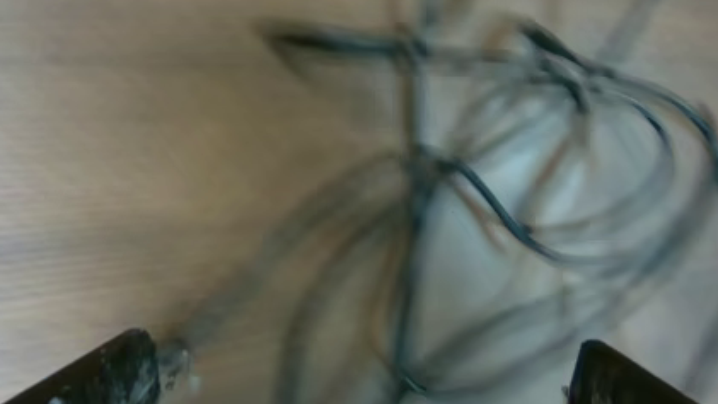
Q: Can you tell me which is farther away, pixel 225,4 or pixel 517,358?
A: Pixel 517,358.
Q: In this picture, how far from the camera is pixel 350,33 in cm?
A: Roughly 18.8 centimeters.
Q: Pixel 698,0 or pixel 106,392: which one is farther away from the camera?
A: Pixel 698,0.
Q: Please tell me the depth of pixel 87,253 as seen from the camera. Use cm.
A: Roughly 16.0 centimeters.
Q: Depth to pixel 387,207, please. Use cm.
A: Roughly 20.4 centimeters.
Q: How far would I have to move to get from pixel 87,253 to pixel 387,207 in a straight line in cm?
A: Roughly 9.9 centimeters.
